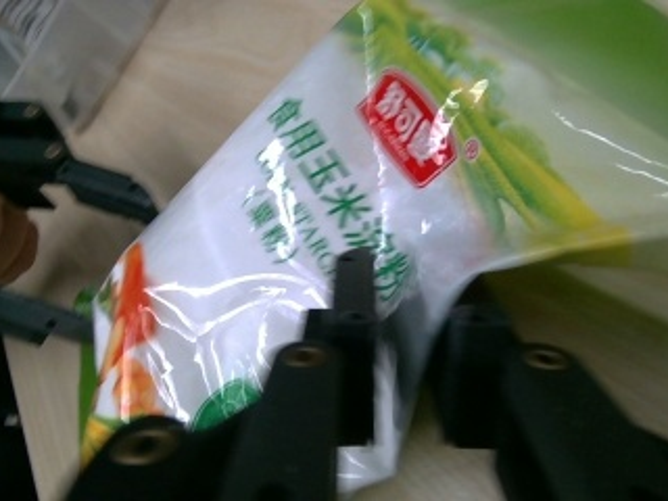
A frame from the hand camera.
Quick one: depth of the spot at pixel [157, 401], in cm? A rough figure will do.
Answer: 10 cm
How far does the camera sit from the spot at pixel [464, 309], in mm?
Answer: 78 mm
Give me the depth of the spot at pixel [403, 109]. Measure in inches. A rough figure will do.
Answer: 4 in
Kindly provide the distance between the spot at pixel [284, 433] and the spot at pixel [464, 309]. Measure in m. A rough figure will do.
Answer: 0.04 m
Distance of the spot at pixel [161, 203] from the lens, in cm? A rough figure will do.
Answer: 24 cm
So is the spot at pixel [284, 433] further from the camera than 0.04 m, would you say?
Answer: yes
